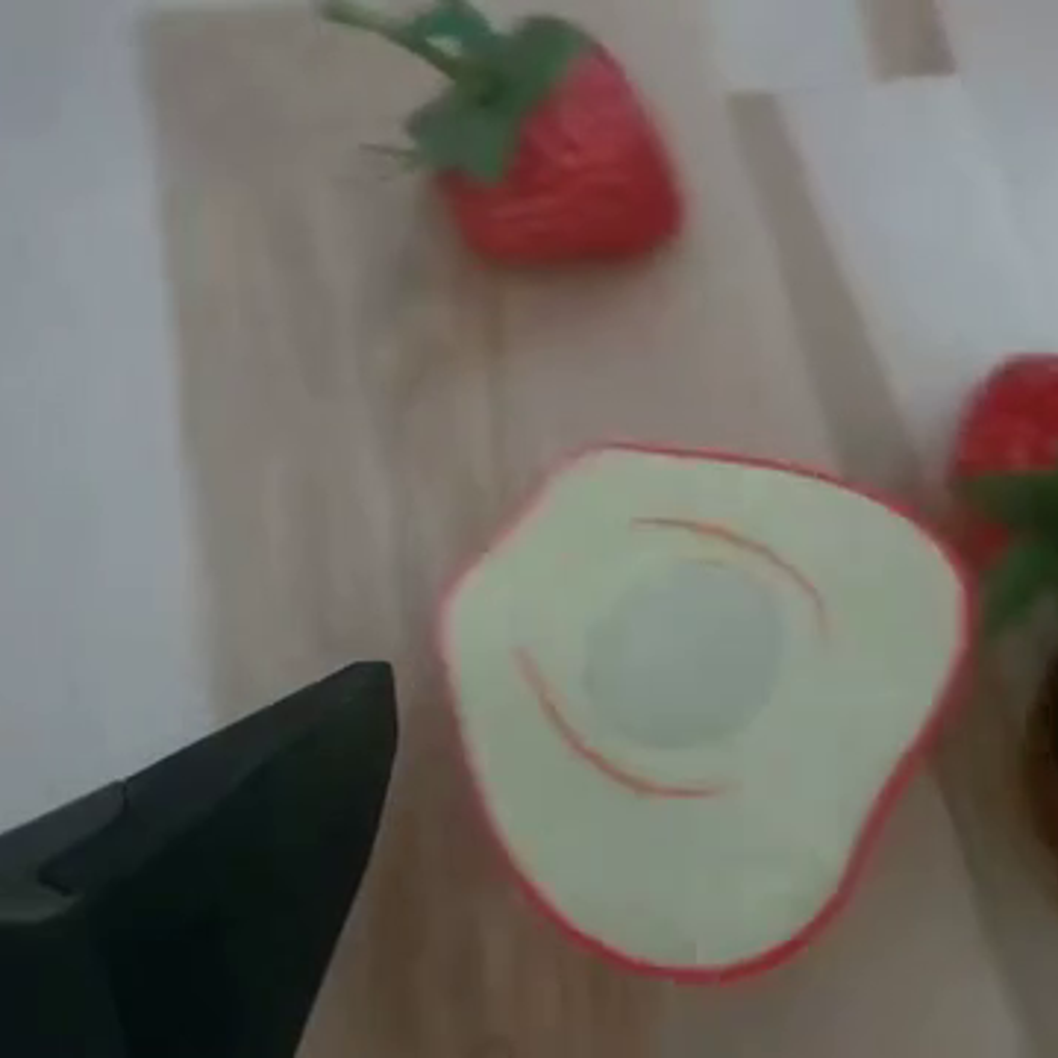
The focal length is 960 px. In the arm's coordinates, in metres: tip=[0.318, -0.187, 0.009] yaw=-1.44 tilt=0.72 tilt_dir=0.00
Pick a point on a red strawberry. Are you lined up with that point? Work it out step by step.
Red strawberry: at (536, 136)
Going straight down, the gripper lands at: (743, 704)
Gap right in the image ~ -0.026 m
Gap up in the image ~ 0.067 m
Image right, in the arm's axes = (cos(yaw), sin(yaw)) = (cos(-1.44), sin(-1.44)) = (0.130, -0.991)
Image up, in the arm's axes = (-sin(yaw), cos(yaw)) = (0.991, 0.130)
Move = gap right * image right + gap up * image up = -0.026 * (0.130, -0.991) + 0.067 * (0.991, 0.130) = (0.063, 0.034) m
New position = tip + move = (0.318, -0.187) + (0.063, 0.034) = (0.381, -0.153) m
Distance to move = sqrt(0.063**2 + 0.034**2) = 0.072 m
Lined up (within 0.02 m)? 0.072 >= 0.02, so no
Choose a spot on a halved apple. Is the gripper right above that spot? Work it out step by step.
Halved apple: at (803, 650)
Going straight down, the gripper lands at: (743, 704)
Gap right in the image ~ 0.004 m
Gap up in the image ~ 0.003 m
Image right, in the arm's axes = (cos(yaw), sin(yaw)) = (cos(-1.44), sin(-1.44)) = (0.130, -0.991)
Image up, in the arm's axes = (-sin(yaw), cos(yaw)) = (0.991, 0.130)
Move = gap right * image right + gap up * image up = 0.004 * (0.130, -0.991) + 0.003 * (0.991, 0.130) = (0.003, -0.004) m
New position = tip + move = (0.318, -0.187) + (0.003, -0.004) = (0.321, -0.191) m
Distance to move = sqrt(0.003**2 + (-0.004)**2) = 0.005 m
Lined up (within 0.02 m)? 0.005 < 0.02, so yes
